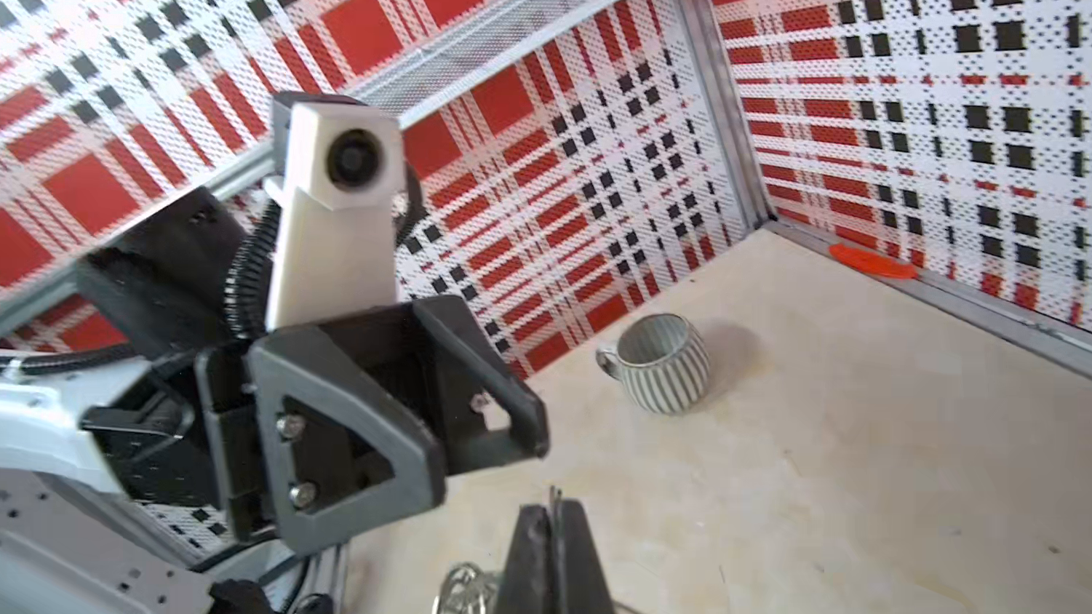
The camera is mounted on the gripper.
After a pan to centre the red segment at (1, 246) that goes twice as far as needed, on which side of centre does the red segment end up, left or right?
right
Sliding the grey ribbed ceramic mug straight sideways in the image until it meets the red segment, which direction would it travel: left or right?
left
